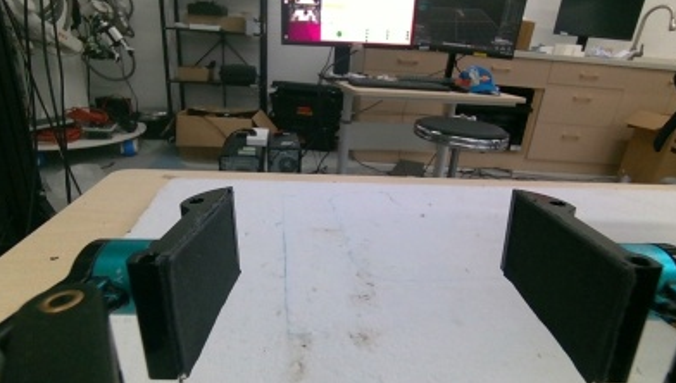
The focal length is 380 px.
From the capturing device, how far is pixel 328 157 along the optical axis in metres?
2.729

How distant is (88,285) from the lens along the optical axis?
0.206ft

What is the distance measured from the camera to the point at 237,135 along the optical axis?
1.737 meters

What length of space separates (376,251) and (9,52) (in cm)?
112.3

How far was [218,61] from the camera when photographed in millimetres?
3097

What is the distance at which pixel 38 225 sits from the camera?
3.471 ft

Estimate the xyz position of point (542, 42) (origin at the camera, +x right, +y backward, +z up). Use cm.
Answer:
(161.8, -296.2, 118.2)

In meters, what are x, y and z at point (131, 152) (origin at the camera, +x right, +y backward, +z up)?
(-1.407, -2.535, 0.265)

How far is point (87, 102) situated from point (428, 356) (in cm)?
318.5

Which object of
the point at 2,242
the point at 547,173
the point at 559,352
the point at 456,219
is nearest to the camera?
the point at 559,352

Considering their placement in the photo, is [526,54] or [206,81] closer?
[526,54]

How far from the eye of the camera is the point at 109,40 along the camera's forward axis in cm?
243.3

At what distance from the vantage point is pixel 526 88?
8.818 ft

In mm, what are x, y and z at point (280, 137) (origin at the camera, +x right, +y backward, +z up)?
(-296, -1917, 278)

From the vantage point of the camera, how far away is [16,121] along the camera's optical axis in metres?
0.966

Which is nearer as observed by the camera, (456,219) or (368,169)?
(456,219)

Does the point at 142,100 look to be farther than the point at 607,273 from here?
Yes

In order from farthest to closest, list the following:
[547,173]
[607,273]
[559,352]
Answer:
[547,173] → [559,352] → [607,273]

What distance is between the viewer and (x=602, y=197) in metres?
0.493

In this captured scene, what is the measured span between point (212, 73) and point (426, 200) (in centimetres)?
283.3

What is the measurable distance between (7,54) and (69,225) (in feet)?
2.892

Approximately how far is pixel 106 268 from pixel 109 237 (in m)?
0.311

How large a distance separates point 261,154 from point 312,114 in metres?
1.194
